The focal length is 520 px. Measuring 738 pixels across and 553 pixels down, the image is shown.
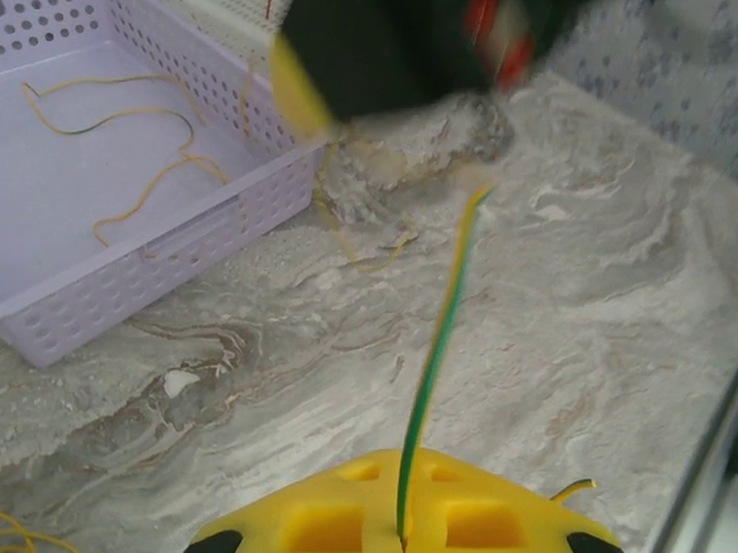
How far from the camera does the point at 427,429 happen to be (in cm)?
34.8

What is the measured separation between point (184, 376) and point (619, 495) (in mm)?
303

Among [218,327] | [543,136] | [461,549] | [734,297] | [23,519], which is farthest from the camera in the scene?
[543,136]

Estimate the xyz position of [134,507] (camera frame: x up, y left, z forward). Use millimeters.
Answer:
(-132, 134, 299)

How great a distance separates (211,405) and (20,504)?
112 millimetres

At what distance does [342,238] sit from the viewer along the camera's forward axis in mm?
441

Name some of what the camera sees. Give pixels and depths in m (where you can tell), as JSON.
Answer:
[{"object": "green-yellow cable", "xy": [432, 363]}, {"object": "lavender basket", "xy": [165, 251], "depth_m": 0.343}]

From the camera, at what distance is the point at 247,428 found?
334 millimetres

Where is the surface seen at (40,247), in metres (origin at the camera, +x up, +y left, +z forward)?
(0.021, 0.243, 0.393)

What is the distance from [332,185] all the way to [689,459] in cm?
36.2

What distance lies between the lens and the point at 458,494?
7.2 centimetres

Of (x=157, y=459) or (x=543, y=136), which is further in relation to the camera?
(x=543, y=136)

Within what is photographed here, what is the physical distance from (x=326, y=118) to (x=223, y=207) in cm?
20.3

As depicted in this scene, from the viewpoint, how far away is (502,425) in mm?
356

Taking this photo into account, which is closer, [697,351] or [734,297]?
[697,351]

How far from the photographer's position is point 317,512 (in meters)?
0.072

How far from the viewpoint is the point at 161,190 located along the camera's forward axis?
442 mm

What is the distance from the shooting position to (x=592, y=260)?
1.519 feet
